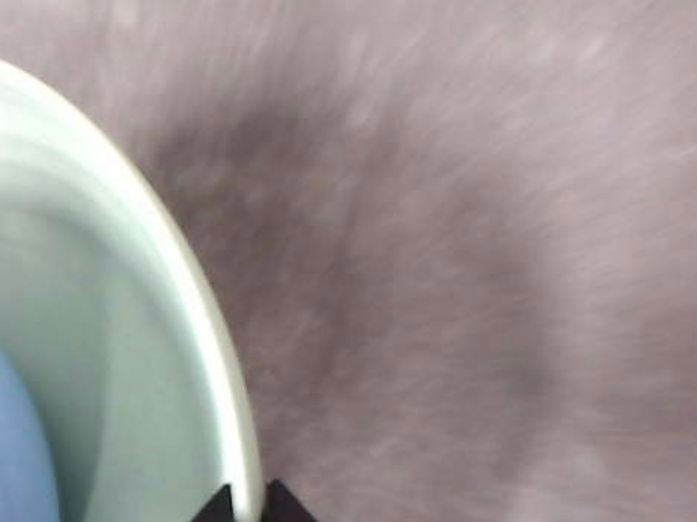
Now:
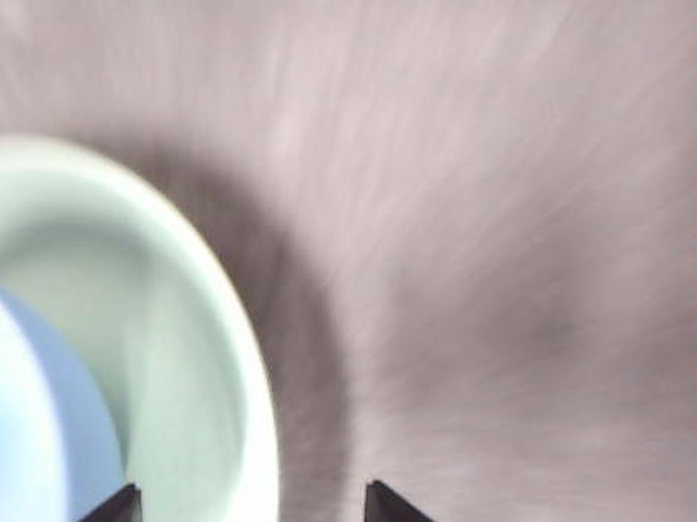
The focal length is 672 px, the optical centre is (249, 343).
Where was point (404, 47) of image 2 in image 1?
[473, 38]
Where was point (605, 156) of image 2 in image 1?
[652, 133]
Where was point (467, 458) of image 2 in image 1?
[512, 401]
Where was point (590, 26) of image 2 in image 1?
[642, 21]
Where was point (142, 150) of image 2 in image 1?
[227, 127]
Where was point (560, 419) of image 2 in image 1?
[601, 366]
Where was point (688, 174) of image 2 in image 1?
out of view
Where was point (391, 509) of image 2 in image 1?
on the gripper
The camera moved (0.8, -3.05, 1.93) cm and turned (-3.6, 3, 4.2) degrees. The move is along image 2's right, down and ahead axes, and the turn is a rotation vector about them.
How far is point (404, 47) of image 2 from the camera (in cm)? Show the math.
Match in image 1: (473, 38)
Lens distortion: small
With the camera's turn undone = (473, 38) rotated by (3.6, -3, -4.2) degrees = (416, -24)
Disparity in y = -24 − 47 = -71 px
Pixels from centre = -24 − 343 = -367 px
Depth = (focal length × move down − pixels from centre × move ahead) / disparity = (672 × (-3.05) − (-367) × 1.93) / (-71) = (-2049.6 − (-708.31)) / (-71) = -1341.29 / (-71) = 18.9 cm
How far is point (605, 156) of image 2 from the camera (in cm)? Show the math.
Match in image 1: (652, 133)
Lens distortion: small
With the camera's turn undone = (652, 133) rotated by (3.6, -3, -4.2) degrees = (596, 65)
Disparity in y = 65 − 156 = -91 px
Pixels from centre = 65 − 343 = -278 px
Depth = (focal length × move down − pixels from centre × move ahead) / disparity = (672 × (-3.05) − (-278) × 1.93) / (-91) = (-2049.6 − (-536.54)) / (-91) = -1513.06 / (-91) = 16.6 cm
